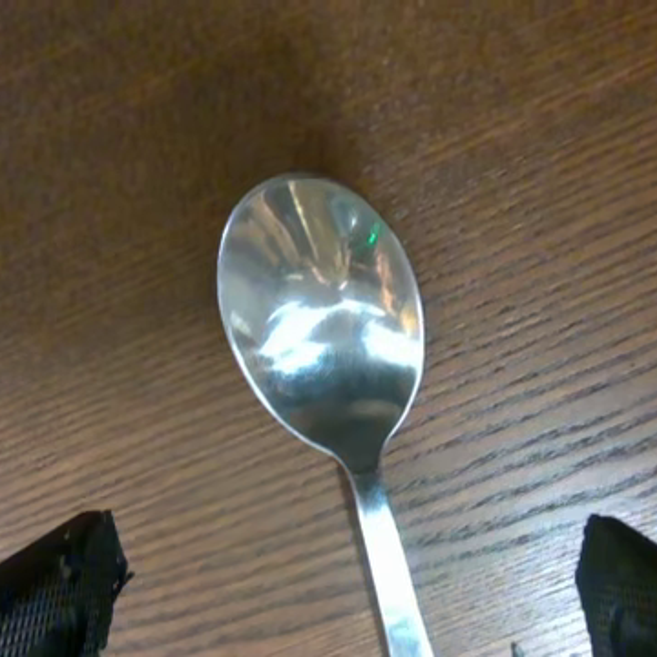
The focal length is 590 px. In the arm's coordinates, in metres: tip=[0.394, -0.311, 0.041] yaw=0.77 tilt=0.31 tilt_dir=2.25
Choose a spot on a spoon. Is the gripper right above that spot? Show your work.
Spoon: pixel (318, 312)
Spot straight below the gripper: (338, 451)
Error right in the image: about -0.005 m
Error up in the image: about 0.034 m
Image right, in the arm's axes = (cos(yaw), sin(yaw)) = (cos(0.77), sin(0.77)) = (0.718, 0.696)
Image up, in the arm's axes = (-sin(yaw), cos(yaw)) = (-0.696, 0.718)
Move = error right * image right + error up * image up = -0.005 * (0.718, 0.696) + 0.034 * (-0.696, 0.718) = (-0.027, 0.021) m
Target = tip + move = (0.394, -0.311) + (-0.027, 0.021) = (0.367, -0.290) m
Length of the move = sqrt((-0.027)^2 + 0.021^2) = 0.034 m
Lined up (within 0.02 m)? 0.034 >= 0.02, so no
